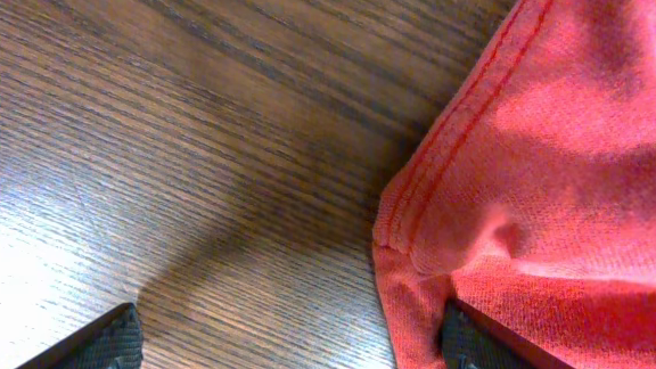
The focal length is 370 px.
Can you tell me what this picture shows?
A piece of red fabric with a stitched edge lies on a dark wood-grain surface, with two dark gripper fingertips showing at the bottom of the view.
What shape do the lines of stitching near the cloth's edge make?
They run as two roughly parallel lines that curve gently along the edge.
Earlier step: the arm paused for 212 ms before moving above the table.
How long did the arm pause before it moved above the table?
212 ms
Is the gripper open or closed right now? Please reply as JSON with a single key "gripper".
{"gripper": "open"}
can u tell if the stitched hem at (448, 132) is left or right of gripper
right
